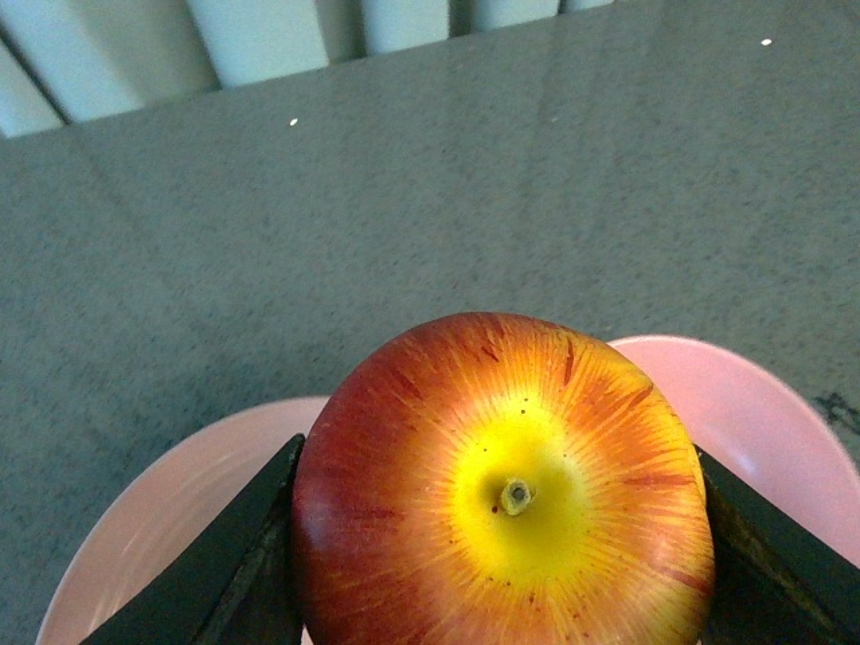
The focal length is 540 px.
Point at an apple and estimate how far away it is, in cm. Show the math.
Pixel: (500, 489)
Edges: (296, 479), (702, 479)
Apparent span = 702 - 296 = 406 px
Actual span ≈ 6.1 cm
Distance = focal length · actual span / apparent span = 540 · 6.1 / 406 = 8.1 cm
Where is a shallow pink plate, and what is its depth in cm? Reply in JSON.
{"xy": [757, 426], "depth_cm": 23.3}
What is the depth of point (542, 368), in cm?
8.3
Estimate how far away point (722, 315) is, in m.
0.313
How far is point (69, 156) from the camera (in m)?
0.385
